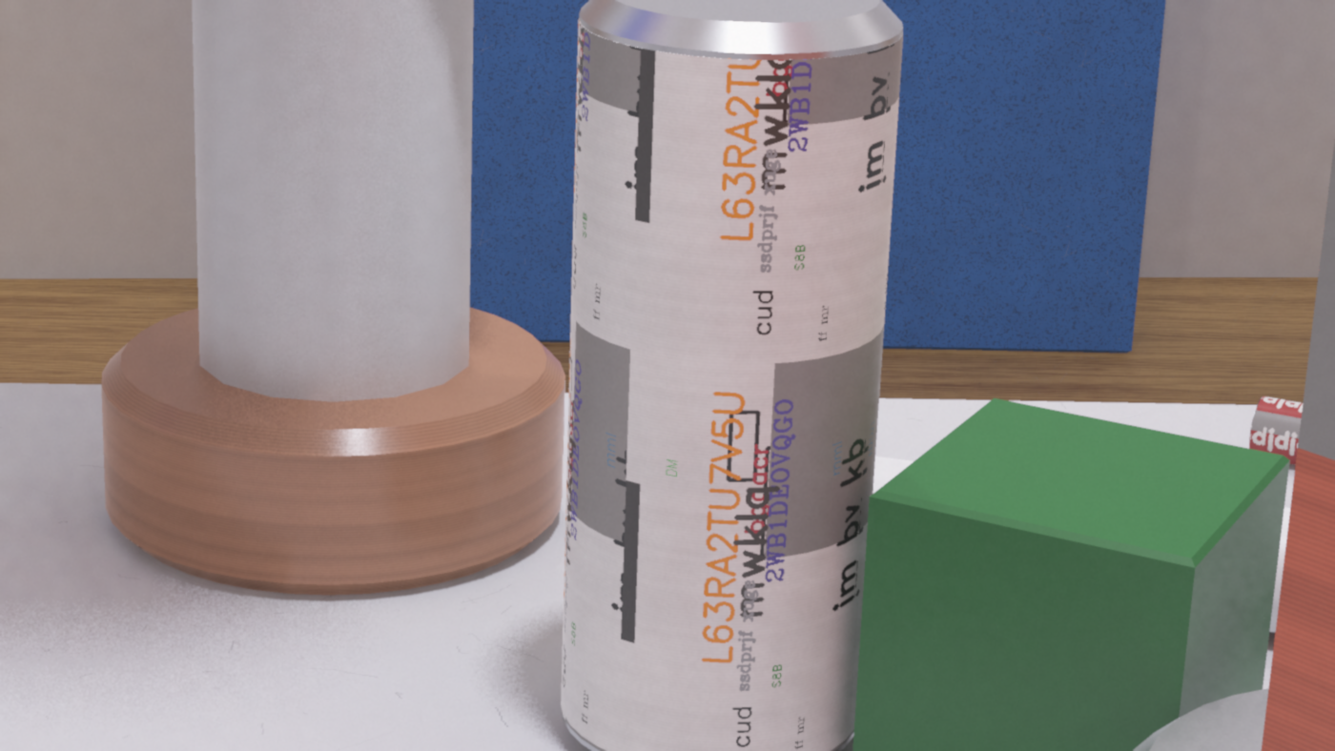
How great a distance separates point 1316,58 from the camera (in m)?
2.87

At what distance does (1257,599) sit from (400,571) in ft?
0.55

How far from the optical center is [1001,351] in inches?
105.19

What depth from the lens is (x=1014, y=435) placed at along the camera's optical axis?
48.0 centimetres

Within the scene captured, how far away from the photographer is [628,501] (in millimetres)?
452

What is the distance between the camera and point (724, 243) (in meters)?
0.43

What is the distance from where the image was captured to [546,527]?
0.57 m

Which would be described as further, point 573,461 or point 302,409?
point 302,409

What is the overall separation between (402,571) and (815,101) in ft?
0.52

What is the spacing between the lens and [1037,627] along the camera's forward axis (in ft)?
1.46

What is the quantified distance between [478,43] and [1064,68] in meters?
0.55

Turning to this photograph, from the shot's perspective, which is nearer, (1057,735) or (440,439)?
(1057,735)

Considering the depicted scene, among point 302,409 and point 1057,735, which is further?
point 302,409

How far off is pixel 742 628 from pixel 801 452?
3.2 cm

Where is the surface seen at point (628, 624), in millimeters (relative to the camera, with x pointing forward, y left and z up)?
(459, 6, -42)

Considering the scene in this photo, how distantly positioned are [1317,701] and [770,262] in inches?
9.48

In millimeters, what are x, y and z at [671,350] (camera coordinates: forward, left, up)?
(440, -1, 4)

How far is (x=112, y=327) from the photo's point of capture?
2642 mm

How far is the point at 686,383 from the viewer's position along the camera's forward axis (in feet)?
1.45

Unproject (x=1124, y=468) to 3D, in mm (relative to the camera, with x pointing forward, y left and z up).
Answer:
(466, -78, -16)

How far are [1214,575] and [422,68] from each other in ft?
0.61
